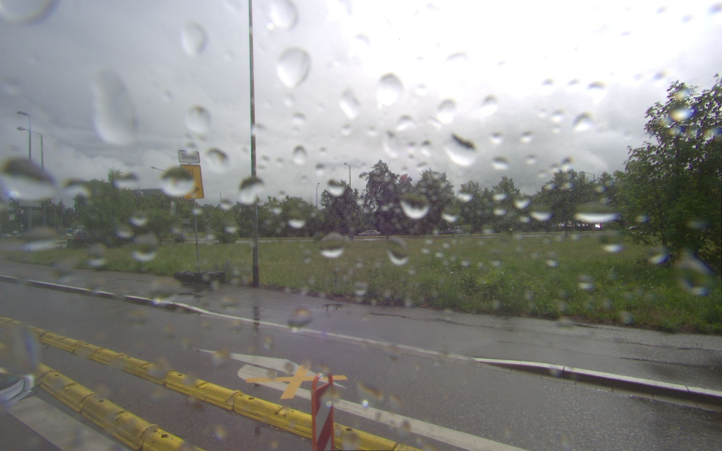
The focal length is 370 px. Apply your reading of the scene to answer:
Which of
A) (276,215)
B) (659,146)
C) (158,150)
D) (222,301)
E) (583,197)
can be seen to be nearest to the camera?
(222,301)

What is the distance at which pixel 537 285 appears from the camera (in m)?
7.30

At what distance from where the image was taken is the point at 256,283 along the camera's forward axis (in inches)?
374

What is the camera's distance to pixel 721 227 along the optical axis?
11.1m

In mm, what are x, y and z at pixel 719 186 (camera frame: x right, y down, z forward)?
(9140, -1138, 9419)

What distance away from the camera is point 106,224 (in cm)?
2789

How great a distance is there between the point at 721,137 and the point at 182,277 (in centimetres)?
1616

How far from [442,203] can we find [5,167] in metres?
66.7

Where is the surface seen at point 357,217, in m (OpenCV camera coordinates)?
(-0.85, -3.01, 75.70)

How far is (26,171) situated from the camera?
80.5 feet

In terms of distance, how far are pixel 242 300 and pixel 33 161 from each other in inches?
881

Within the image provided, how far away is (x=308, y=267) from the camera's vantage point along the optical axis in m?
13.5

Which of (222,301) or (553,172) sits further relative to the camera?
(553,172)

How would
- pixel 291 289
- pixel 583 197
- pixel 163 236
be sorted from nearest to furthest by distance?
pixel 291 289 → pixel 163 236 → pixel 583 197

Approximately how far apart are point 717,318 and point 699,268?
21.0 ft

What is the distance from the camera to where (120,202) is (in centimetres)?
2927

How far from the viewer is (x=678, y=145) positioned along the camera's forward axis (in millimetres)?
10605

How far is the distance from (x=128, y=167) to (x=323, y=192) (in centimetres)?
6469

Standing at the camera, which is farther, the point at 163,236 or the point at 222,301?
the point at 163,236

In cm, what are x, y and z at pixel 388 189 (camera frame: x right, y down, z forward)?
(353, -540, 4818)

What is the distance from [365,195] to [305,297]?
40896 mm

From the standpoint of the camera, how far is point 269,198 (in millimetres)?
74991

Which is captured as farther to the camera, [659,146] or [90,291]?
[659,146]
